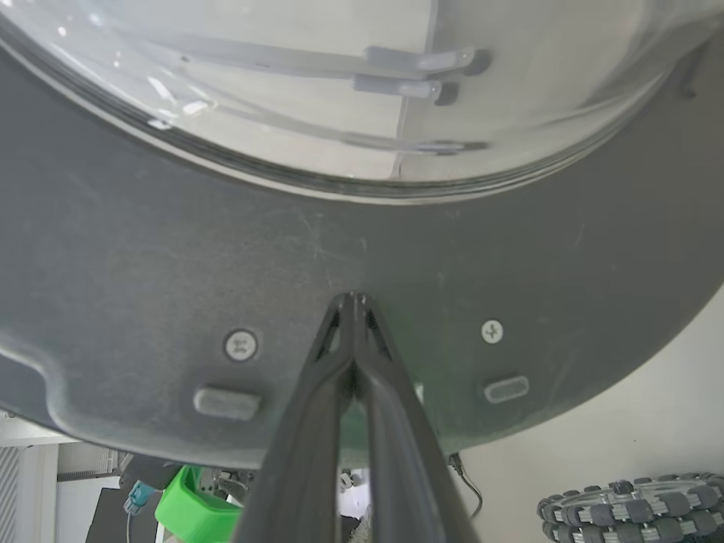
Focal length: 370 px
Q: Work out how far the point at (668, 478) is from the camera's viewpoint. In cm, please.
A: 44.5
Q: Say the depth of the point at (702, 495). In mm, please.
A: 375
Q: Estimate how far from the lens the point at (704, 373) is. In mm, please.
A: 426
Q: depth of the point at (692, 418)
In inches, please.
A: 17.2
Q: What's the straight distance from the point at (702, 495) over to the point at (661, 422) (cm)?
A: 10.8
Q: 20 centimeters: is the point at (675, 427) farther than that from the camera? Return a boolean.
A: True
